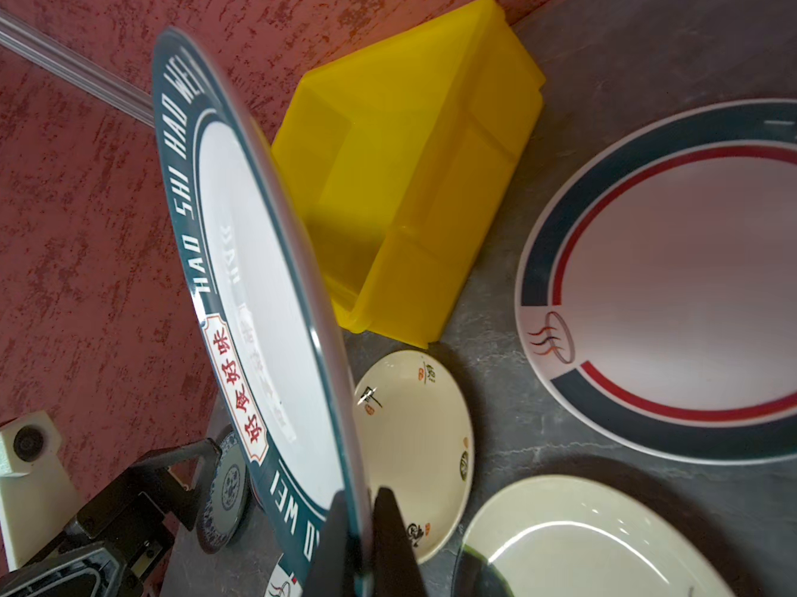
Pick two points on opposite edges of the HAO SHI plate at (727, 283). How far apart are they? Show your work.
Real size ≈ 17.6 cm
Edges: (725, 103), (725, 462)
Size in the image = 462 − 103 = 359 px
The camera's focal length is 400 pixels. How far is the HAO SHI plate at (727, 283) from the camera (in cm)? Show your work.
Distance from the camera = focal length × real size / size in the image = 400 × 17.6 / 359 = 19.6 cm
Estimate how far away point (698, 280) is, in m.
0.221
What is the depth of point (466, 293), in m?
0.343
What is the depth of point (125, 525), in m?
0.289
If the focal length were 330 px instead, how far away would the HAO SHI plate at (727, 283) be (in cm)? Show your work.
Distance from the camera = focal length × real size / size in the image = 330 × 17.6 / 359 = 16.2 cm
